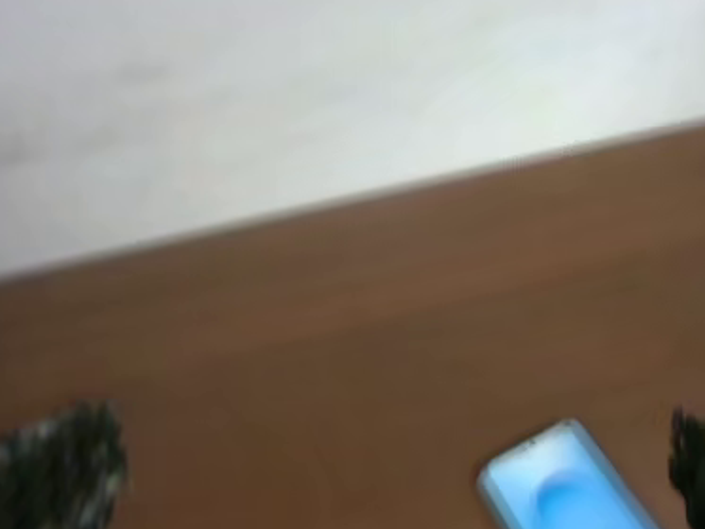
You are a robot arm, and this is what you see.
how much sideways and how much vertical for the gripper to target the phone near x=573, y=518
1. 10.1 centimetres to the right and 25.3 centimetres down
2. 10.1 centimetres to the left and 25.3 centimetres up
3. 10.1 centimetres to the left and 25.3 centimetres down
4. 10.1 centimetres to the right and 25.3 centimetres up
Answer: 1. 10.1 centimetres to the right and 25.3 centimetres down
